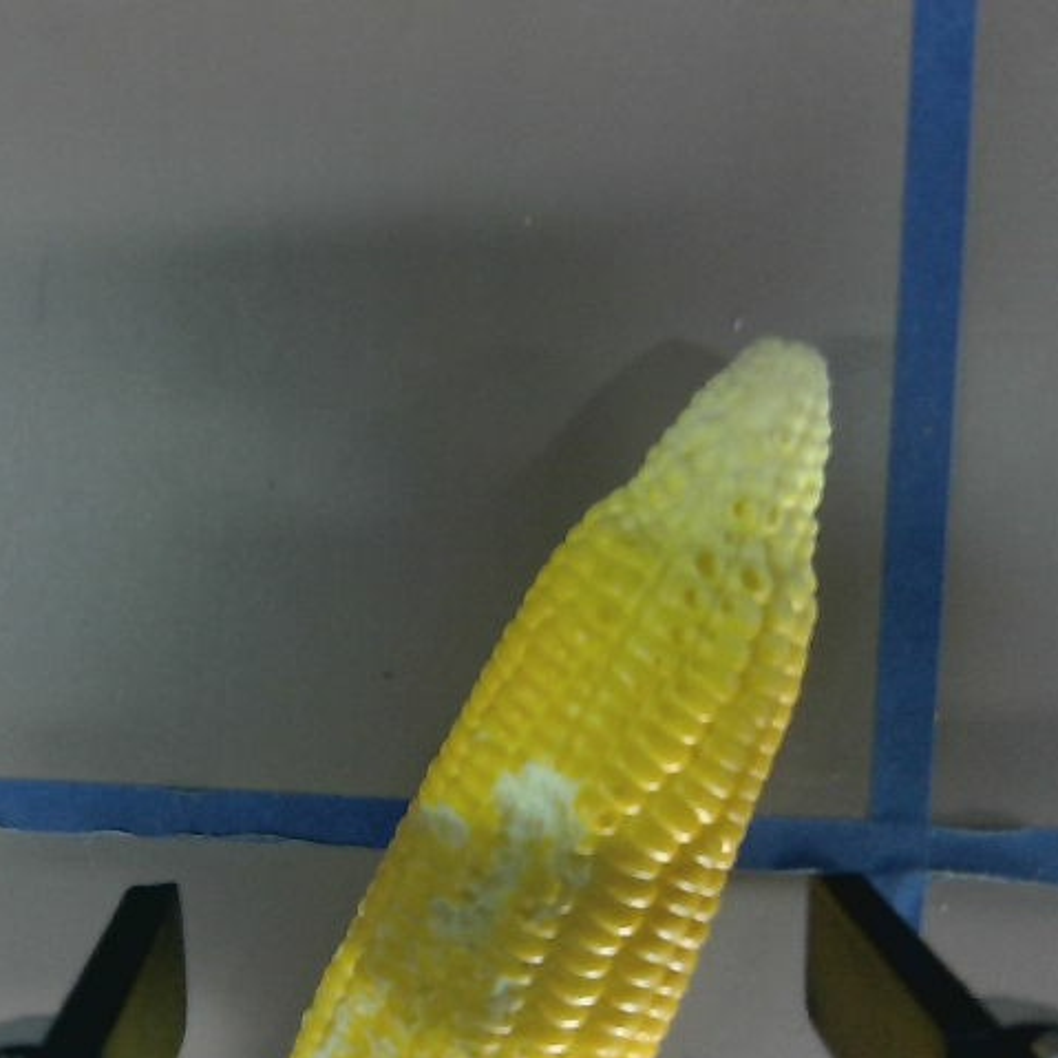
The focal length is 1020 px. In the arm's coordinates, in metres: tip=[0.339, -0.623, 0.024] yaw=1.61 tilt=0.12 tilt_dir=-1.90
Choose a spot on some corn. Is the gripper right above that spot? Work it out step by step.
Corn: at (531, 922)
Going straight down, the gripper lands at: (487, 901)
Offset right in the picture ≈ 0.007 m
Offset up in the picture ≈ 0.006 m (measured in the arm's xy plane; from this camera angle, the point appears below the landing spot)
Picture right, in the arm's axes = (cos(yaw), sin(yaw)) = (cos(1.61), sin(1.61)) = (-0.039, 0.999)
Picture up, in the arm's axes = (-sin(yaw), cos(yaw)) = (-0.999, -0.039)
Move = offset right × picture right + offset up × picture up = 0.007 × (-0.039, 0.999) + 0.006 × (-0.999, -0.039) = (-0.006, 0.007) m
Goal = tip + move = (0.339, -0.623) + (-0.006, 0.007) = (0.333, -0.616) m
Length of the move = √((-0.006)² + 0.007²) = 0.009 m
Lined up (within 0.02 m)? 0.009 < 0.02, so yes
